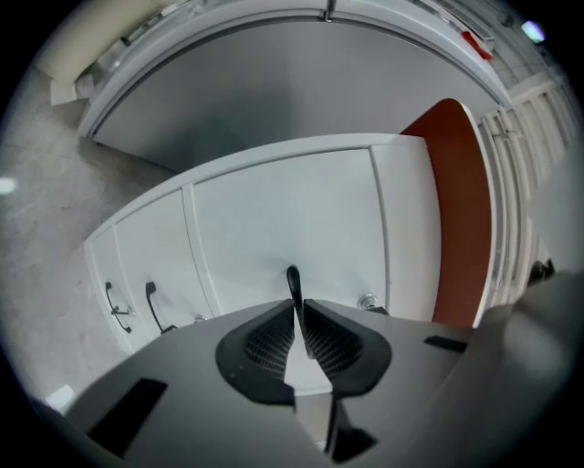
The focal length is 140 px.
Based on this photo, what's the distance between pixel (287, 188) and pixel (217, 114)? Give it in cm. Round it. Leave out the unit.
41
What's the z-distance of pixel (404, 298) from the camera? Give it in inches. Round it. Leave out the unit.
5
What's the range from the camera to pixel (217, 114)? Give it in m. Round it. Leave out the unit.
0.29
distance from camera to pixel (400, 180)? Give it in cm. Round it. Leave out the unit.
11
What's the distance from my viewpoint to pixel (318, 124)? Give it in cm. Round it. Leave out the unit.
44
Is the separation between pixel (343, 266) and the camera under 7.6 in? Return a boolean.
True
